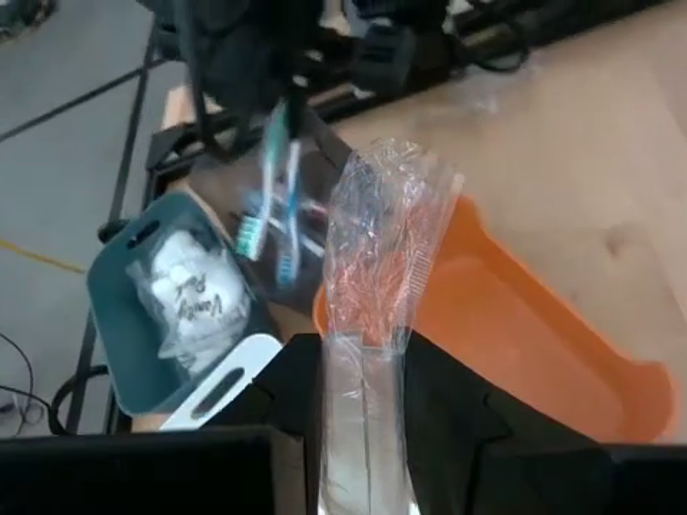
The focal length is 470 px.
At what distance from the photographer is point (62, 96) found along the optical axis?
270.6 centimetres

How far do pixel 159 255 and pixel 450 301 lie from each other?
11.50 inches

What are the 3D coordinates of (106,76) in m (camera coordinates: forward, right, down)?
(2.577, -1.360, -1.038)

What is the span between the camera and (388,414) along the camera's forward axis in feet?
0.302

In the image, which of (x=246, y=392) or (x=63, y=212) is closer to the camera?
(x=246, y=392)

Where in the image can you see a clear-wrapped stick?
(378,231)

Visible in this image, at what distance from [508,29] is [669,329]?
309mm

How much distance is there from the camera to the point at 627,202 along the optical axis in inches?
14.22

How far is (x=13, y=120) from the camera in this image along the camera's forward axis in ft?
9.349

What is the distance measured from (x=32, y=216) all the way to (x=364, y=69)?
2578 mm

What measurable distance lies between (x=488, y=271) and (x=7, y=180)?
119.74 inches

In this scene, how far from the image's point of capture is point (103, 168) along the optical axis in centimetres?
220.8

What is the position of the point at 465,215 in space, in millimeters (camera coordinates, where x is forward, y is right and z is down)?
(342, 88, -30)

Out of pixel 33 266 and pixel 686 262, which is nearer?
pixel 686 262

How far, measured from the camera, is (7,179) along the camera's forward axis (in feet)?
8.437

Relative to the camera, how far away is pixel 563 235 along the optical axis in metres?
0.370

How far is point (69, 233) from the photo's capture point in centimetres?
209.0

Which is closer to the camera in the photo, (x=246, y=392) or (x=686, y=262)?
(x=246, y=392)
